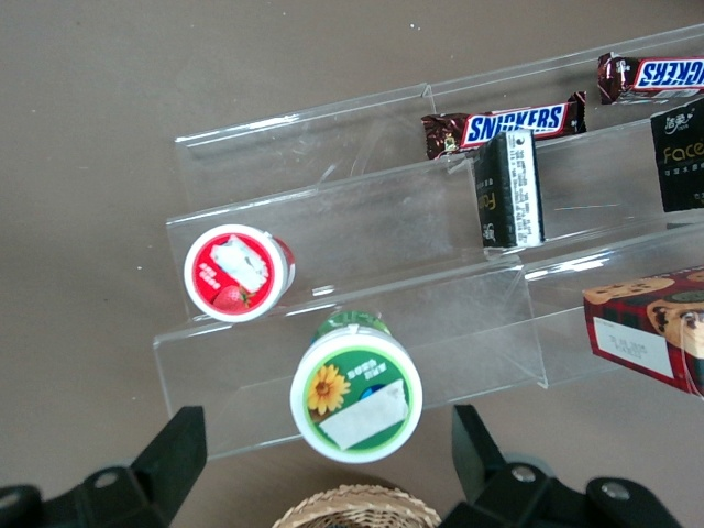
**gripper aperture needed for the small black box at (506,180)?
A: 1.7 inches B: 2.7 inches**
A

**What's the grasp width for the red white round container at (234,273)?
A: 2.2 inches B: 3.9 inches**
A

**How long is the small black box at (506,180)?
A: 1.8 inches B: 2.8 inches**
B

